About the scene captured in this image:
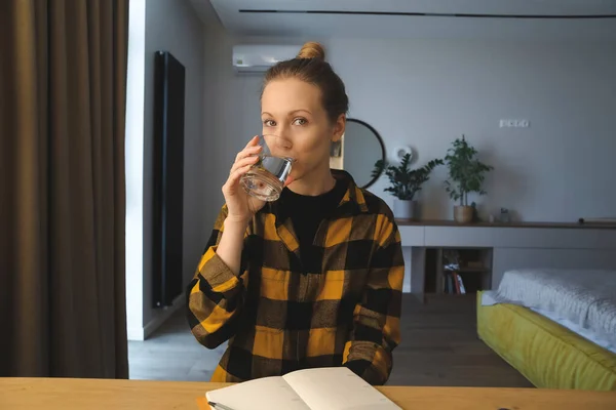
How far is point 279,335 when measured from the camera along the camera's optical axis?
1.01m

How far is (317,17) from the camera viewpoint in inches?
160

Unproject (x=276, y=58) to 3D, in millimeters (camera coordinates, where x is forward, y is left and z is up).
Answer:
(4363, 274, 1280)

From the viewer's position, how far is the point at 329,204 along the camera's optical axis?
1082mm

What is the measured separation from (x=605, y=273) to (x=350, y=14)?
102 inches

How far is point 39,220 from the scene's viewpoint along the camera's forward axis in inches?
56.2

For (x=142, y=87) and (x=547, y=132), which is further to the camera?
(x=547, y=132)

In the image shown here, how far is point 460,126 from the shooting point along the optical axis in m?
4.68

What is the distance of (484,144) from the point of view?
15.4 feet

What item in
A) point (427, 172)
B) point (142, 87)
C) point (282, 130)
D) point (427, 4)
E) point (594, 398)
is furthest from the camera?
point (427, 172)

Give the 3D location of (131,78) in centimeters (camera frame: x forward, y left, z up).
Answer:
(301, 106, 77)

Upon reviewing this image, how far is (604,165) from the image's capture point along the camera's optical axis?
472 centimetres

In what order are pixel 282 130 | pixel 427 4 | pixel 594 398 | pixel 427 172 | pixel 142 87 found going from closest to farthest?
pixel 594 398
pixel 282 130
pixel 142 87
pixel 427 4
pixel 427 172

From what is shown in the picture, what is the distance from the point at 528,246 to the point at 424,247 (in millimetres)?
846

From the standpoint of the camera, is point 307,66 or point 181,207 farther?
point 181,207

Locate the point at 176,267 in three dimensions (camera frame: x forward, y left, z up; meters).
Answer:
(3.58, 0.95, -0.45)

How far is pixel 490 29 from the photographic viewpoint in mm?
4289

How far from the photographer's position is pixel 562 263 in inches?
163

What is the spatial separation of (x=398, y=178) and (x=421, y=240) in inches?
23.7

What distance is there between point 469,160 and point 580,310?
7.83 ft

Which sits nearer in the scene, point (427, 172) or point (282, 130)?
point (282, 130)

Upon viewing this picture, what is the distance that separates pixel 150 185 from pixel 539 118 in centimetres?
360

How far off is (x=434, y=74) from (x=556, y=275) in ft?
8.36
